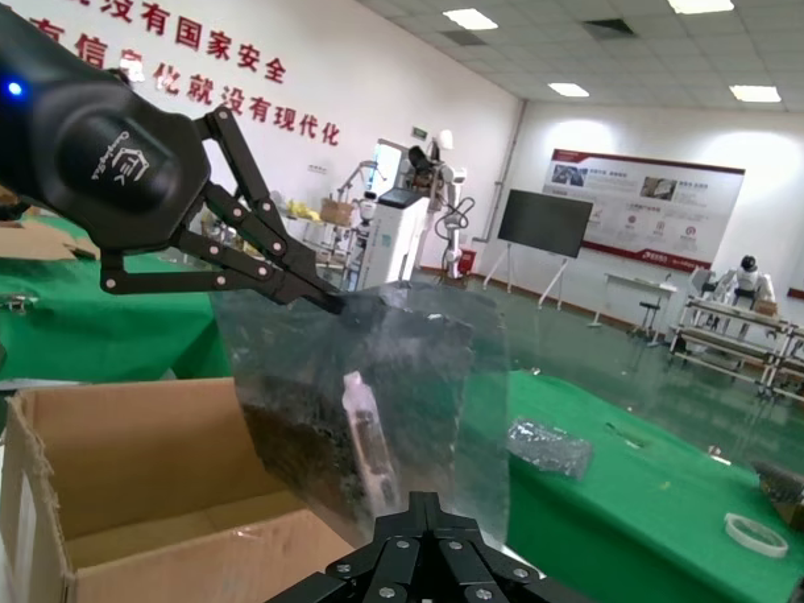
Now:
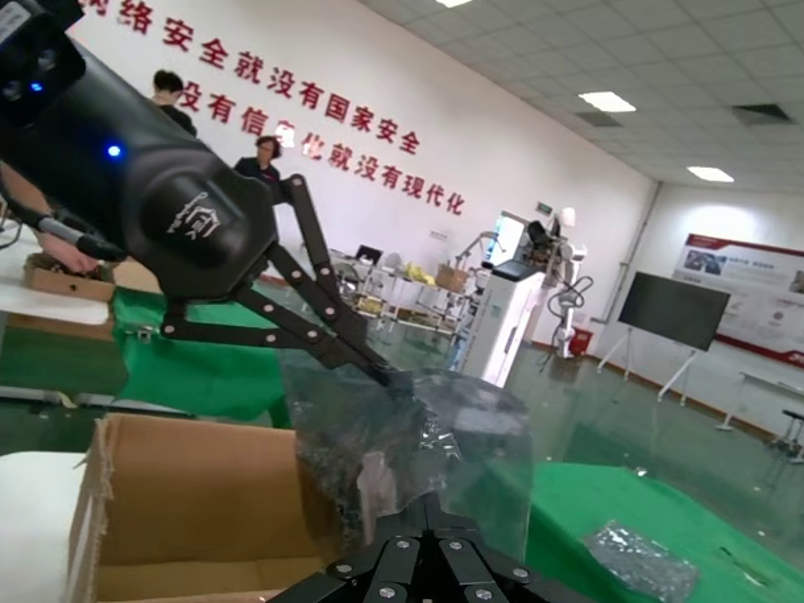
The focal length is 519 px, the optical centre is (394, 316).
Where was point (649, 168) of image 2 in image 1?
[514, 86]
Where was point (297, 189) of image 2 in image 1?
[224, 122]
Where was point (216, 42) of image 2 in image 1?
out of view
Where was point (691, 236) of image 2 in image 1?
[556, 151]
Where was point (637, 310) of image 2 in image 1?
[514, 226]
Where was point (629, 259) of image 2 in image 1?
[503, 178]
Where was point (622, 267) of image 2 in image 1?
[497, 186]
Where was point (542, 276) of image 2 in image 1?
[427, 201]
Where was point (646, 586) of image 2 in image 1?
[553, 465]
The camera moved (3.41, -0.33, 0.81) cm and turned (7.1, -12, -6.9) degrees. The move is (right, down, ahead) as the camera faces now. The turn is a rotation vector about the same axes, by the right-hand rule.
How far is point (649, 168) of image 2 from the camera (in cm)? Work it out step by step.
Match in image 1: (514, 86)
Lens distortion: small
Corrected for the turn = (514, 86) rotated by (-7.1, 12, 6.9) degrees = (652, 168)
Shift in x = 652 - 649 = 3 px, too small to triangulate
Depth by eye ~ 717.5 cm
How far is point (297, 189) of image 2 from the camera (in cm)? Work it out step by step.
Match in image 1: (224, 122)
Lens distortion: small
Corrected for the turn = (224, 122) rotated by (-7.1, 12, 6.9) degrees = (361, 187)
Shift in x = 361 - 297 = 64 px
Pixels from centre = 361 - 394 = -33 px
Depth = (focal length * move right - pixels from centre * move ahead) / shift = (519 * 3.41 - (-33) * 0.81) / 64 = (1769.79 - (-26.73)) / 64 = 1796.52 / 64 = 28.1 cm
